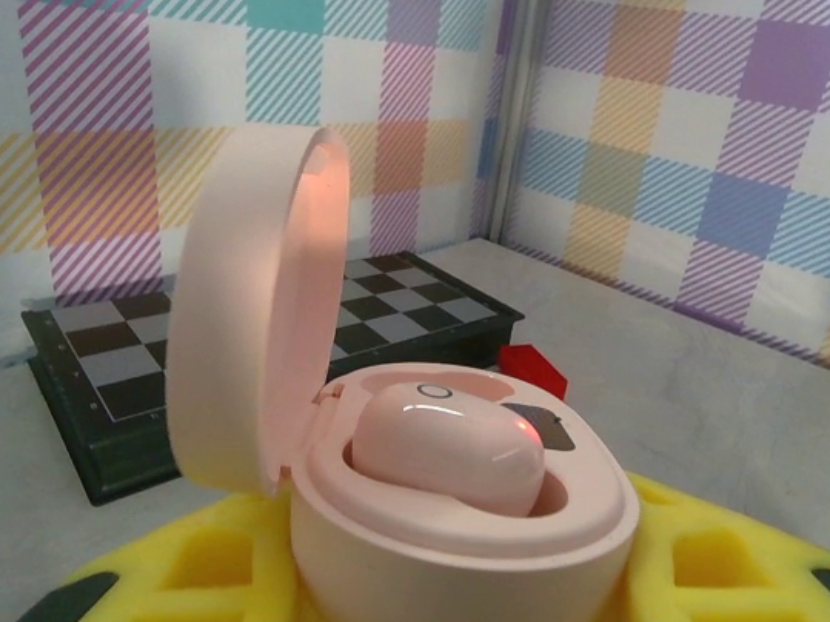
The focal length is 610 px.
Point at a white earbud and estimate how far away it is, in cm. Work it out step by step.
Pixel: (436, 439)
Endpoints: (360, 419), (543, 470)
Span in the image = √((543 - 360)² + (470 - 419)²) = 190 px
Physical span ≈ 2.1 cm
Depth = focal length · physical span / span in the image = 610 · 2.1 / 190 = 6.7 cm
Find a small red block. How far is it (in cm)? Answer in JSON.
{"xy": [521, 362], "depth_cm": 51.3}
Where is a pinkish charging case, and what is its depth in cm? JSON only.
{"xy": [405, 567], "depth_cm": 5.2}
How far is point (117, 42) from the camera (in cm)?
45.4
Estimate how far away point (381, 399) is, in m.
0.068
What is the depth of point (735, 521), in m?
0.069
